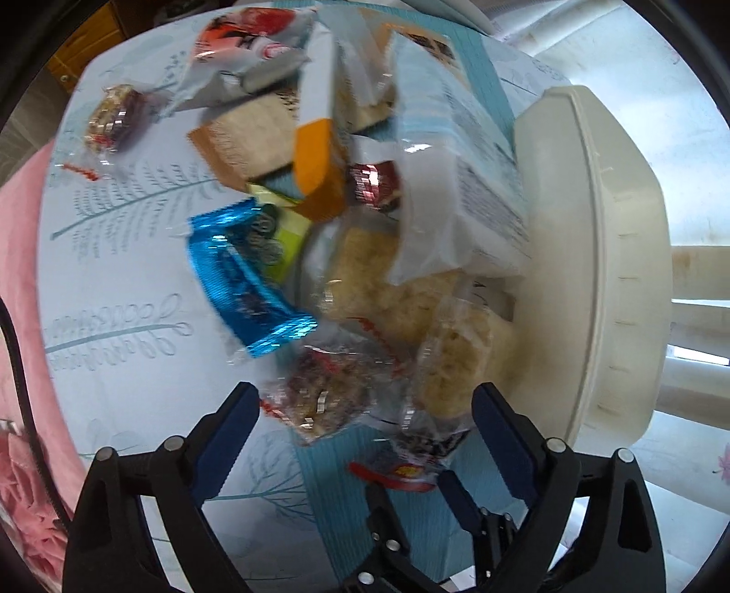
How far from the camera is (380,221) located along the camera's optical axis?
0.150 m

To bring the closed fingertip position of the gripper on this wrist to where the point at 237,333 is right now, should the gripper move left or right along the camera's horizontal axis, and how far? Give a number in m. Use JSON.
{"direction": "left", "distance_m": 0.060}

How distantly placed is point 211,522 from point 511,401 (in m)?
0.256

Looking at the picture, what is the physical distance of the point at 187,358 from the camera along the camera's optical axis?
0.146m

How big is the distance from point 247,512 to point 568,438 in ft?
0.740

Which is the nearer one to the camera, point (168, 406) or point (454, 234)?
point (454, 234)

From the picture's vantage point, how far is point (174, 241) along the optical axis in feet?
0.457

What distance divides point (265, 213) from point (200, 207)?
49 mm

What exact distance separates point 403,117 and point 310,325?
4.12 inches

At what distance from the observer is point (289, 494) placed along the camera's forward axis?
0.166m

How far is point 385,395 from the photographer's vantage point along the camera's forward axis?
18.0 cm

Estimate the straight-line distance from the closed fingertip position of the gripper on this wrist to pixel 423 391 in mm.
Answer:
31

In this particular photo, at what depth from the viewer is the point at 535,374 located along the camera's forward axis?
16.3 centimetres

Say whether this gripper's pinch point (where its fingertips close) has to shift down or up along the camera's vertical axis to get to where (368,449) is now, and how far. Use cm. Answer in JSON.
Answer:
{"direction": "down", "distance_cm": 6.2}

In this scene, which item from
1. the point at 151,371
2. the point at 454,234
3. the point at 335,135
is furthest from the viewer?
the point at 151,371

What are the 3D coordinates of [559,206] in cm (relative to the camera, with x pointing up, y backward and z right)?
(7.1, -14.9, 13.5)

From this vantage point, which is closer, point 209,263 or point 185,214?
point 209,263

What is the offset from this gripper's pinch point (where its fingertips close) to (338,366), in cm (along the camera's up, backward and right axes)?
(0.5, -1.5, -1.3)

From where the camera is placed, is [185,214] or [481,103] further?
[481,103]

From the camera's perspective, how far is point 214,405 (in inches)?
5.95

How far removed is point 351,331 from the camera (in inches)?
5.84

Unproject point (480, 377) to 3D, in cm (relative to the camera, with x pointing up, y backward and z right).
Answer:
(-3.5, -13.3, 6.0)

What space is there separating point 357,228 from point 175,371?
0.459 feet

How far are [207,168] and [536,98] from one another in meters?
0.351

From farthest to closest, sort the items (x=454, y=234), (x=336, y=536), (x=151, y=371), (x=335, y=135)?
(x=336, y=536) > (x=151, y=371) > (x=335, y=135) > (x=454, y=234)

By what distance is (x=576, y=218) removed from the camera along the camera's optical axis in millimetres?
134

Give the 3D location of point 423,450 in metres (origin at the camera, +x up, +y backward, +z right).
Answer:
(-0.098, -0.175, 0.042)
